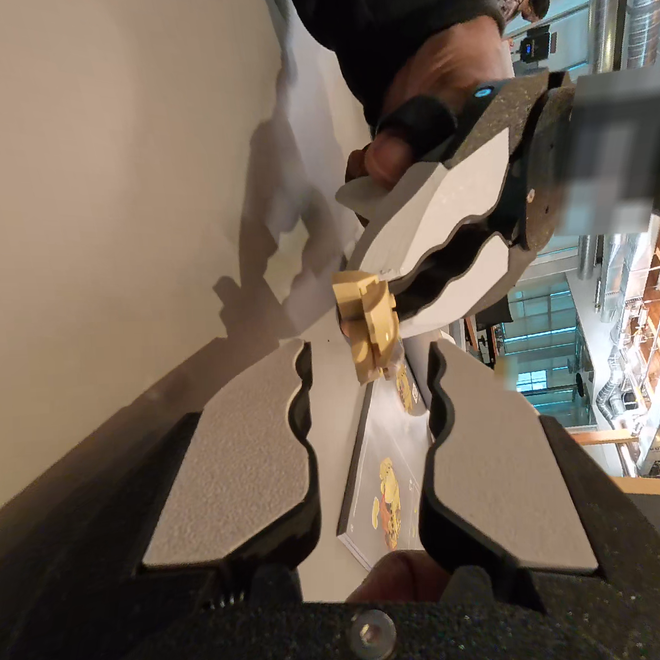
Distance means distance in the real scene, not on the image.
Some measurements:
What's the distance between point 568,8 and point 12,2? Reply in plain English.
They're about 716 centimeters apart.

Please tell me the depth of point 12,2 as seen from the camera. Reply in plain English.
Looks like 11 centimeters.

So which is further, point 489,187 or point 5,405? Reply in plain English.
Probably point 489,187.

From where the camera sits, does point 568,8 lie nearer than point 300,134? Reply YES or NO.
NO

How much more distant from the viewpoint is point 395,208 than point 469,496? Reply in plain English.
By about 7 centimeters.

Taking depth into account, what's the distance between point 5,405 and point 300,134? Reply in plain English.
Somewhere around 21 centimeters.

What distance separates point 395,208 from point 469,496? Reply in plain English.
It comes to 11 centimeters.

